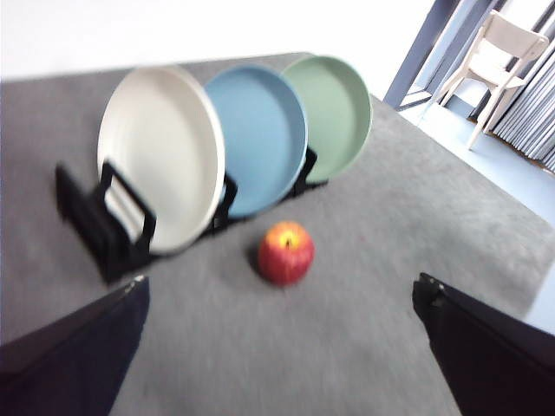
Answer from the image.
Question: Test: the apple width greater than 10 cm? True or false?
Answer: false

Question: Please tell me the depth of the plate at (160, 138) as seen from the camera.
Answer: 48.4 cm

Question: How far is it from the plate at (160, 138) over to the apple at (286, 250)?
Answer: 20.7 cm

